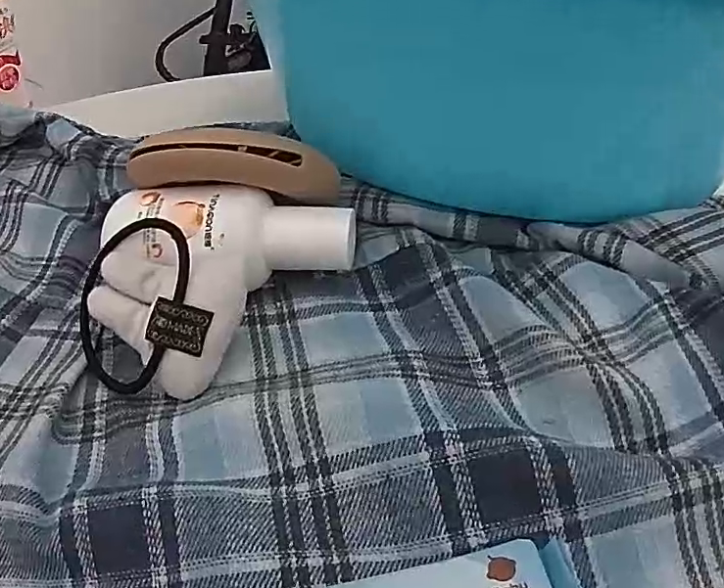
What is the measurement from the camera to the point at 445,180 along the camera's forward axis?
0.731ft

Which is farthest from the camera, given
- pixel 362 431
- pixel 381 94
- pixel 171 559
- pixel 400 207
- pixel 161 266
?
pixel 400 207

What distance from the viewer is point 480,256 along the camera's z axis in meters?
0.232

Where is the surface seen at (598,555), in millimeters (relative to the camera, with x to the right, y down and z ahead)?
(59, 63, 132)

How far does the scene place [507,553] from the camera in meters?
0.114

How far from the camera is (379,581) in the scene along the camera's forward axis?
112mm

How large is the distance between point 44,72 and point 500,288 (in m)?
1.276

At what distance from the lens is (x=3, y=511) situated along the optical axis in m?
0.138

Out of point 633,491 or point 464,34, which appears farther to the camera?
point 464,34

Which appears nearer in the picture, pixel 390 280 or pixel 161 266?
pixel 161 266

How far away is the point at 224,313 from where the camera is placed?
17.9cm

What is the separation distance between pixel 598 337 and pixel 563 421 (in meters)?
0.032

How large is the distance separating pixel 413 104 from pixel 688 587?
17.2 cm

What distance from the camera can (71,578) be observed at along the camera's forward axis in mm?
132

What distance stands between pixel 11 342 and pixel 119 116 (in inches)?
9.99

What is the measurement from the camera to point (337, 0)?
0.604ft

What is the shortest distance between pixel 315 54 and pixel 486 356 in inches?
5.00

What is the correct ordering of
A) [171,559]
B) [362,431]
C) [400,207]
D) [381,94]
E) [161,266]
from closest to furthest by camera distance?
[171,559] → [362,431] → [161,266] → [381,94] → [400,207]

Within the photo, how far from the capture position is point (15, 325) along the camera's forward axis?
21.1 centimetres

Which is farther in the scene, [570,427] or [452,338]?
[452,338]

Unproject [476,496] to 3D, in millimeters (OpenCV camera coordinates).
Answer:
(29, 50, 142)

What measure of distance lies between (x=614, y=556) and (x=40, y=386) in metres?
0.182

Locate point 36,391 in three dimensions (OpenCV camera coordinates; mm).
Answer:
(-108, 26, 177)
